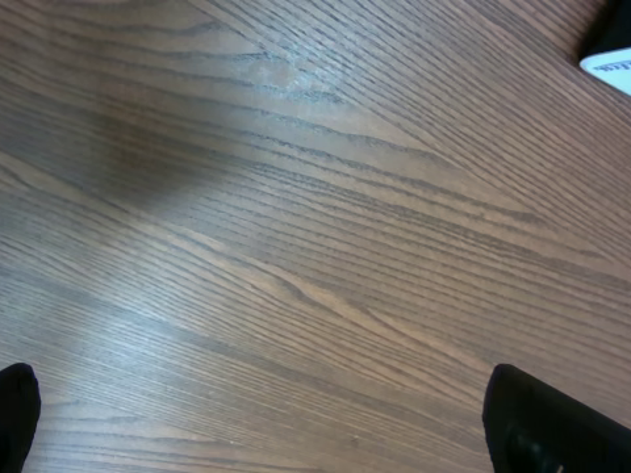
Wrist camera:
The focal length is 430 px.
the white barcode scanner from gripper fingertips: 0.286 m.
